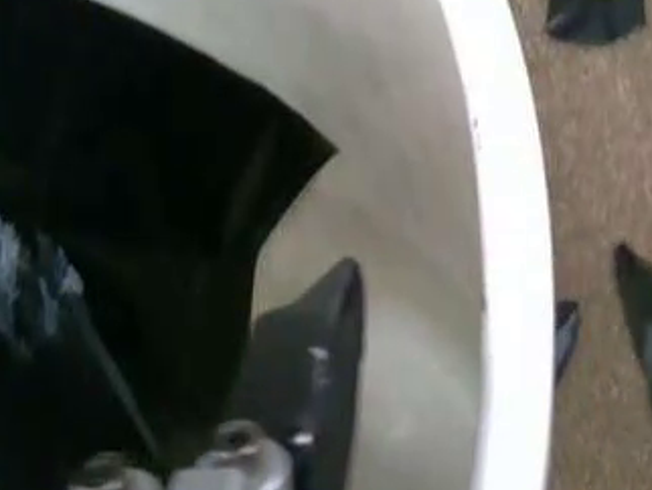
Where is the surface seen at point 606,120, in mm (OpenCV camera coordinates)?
(168, -57, 377)

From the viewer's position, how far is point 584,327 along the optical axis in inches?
13.45

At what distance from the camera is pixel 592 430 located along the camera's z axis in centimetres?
32.1

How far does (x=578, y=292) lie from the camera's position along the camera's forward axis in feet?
1.145

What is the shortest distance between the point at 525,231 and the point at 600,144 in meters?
0.302

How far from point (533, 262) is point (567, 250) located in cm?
27.7

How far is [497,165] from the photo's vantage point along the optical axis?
109 mm

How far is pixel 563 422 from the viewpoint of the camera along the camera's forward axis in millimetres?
328

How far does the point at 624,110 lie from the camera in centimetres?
37.4

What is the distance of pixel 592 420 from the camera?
0.323m

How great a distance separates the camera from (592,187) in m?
0.367

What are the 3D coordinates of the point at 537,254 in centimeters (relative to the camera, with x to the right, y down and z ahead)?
(3.4, 0.1, 10.3)

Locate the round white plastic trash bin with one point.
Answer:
(489, 316)
